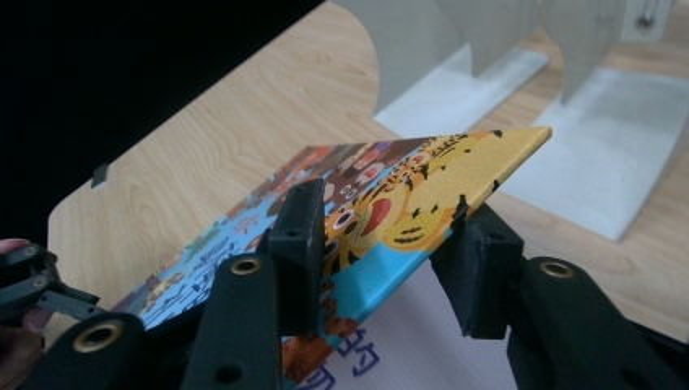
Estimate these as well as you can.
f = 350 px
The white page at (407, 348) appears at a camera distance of 19 cm.
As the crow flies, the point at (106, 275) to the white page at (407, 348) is 31 cm.
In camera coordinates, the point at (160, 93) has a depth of 82 cm.
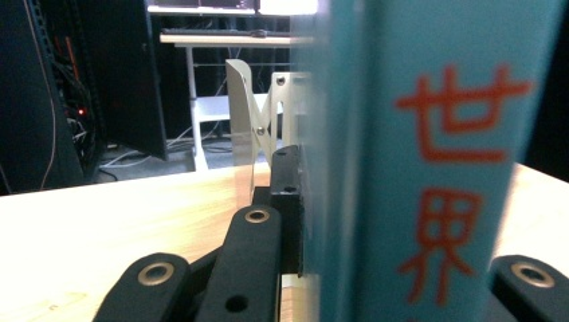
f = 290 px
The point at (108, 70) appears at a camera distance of 155 cm.
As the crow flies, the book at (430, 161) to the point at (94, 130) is 192 cm.
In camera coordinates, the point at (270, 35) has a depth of 150 cm.
